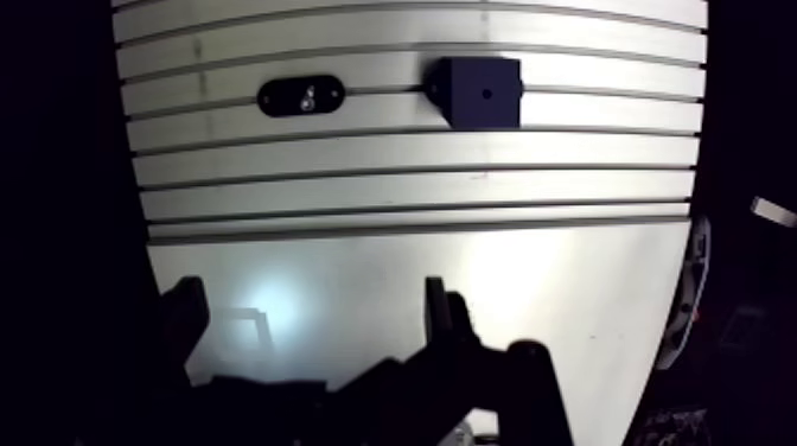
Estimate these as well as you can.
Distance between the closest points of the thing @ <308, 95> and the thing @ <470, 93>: 3.6 inches
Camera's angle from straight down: 20 degrees
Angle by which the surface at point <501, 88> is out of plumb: 88 degrees
